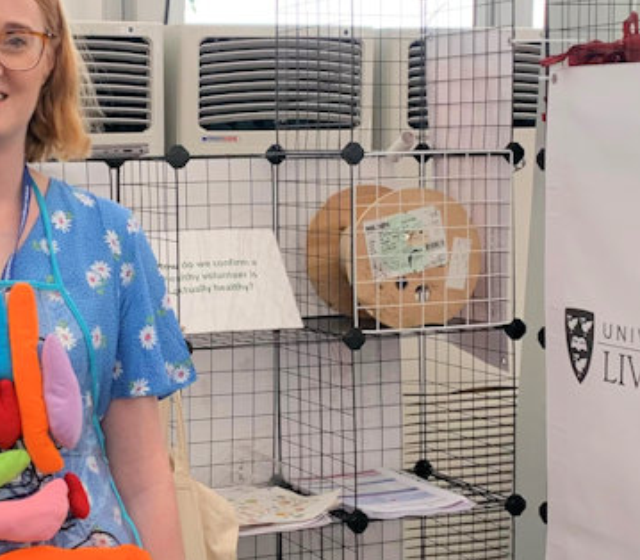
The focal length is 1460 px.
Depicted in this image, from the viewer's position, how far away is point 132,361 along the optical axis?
1.59 m

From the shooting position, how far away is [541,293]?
297cm

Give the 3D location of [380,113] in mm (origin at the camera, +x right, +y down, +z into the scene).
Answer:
(159, -438, 3871)

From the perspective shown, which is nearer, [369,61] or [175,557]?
[175,557]

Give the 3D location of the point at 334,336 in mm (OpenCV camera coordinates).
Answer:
(28, 112, 2909)

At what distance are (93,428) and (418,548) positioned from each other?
2.46 meters

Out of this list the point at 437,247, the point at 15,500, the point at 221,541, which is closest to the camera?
the point at 15,500

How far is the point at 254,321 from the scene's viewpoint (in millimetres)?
2834

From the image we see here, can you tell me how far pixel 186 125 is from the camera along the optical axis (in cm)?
366

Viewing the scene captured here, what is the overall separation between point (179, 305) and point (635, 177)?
0.91 meters

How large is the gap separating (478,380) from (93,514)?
2.59 m

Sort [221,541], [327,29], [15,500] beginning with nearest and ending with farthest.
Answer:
[15,500], [221,541], [327,29]

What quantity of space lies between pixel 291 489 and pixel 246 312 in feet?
1.41

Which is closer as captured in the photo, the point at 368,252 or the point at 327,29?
the point at 368,252

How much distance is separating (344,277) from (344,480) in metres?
0.44

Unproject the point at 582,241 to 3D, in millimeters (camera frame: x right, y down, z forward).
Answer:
(449, -65, 2536)

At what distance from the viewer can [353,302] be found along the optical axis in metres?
2.82

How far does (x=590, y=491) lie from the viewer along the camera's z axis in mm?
2526

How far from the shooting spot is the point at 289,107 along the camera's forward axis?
141 inches

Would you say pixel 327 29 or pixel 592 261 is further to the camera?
pixel 327 29

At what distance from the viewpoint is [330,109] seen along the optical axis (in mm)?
3517

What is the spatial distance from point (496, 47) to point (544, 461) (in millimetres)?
847

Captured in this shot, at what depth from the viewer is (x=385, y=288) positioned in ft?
9.29
